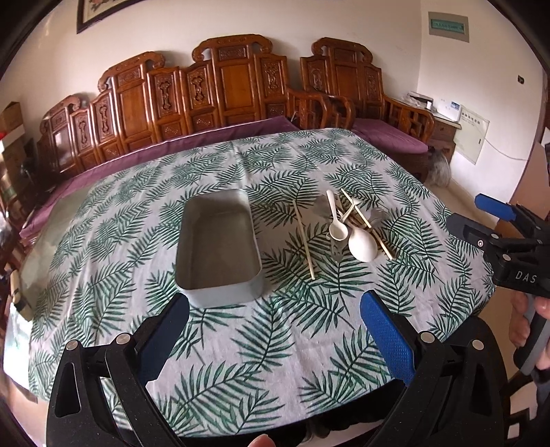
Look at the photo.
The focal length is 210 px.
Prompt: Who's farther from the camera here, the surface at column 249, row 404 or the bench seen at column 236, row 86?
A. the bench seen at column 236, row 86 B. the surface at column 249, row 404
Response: A. the bench seen at column 236, row 86

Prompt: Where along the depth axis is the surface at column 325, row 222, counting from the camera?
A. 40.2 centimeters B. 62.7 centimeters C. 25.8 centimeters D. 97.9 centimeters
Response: A. 40.2 centimeters

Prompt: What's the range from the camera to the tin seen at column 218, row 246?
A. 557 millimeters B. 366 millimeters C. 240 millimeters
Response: B. 366 millimeters

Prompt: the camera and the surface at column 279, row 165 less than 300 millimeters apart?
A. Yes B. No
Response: B. No

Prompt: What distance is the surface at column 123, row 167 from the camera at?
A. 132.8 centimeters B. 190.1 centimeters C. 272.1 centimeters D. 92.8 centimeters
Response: D. 92.8 centimeters

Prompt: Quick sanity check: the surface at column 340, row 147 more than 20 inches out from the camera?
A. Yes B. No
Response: A. Yes

